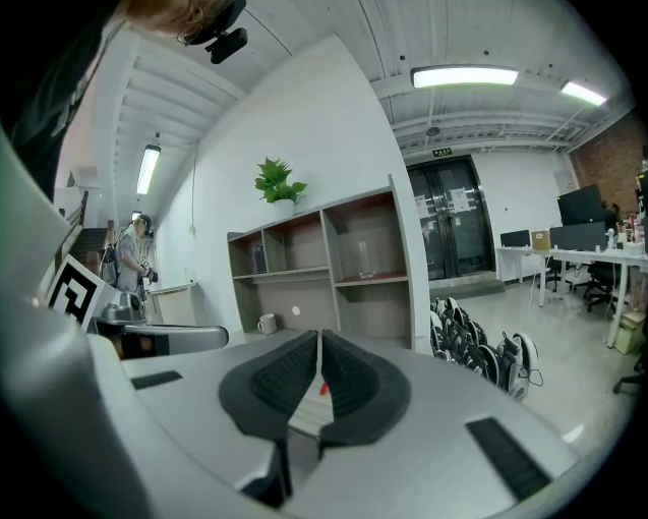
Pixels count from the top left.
Prompt: Tell me the distance between the camera and the surface at column 252, row 258.
Response: approx. 34.4 inches

Prompt: What is the distance between the camera and the surface at column 410, row 192?
Response: approx. 19.9 inches

Prompt: The surface at column 439, row 287 is further than the surface at column 310, row 392 by how much?
Response: approx. 83.6 inches

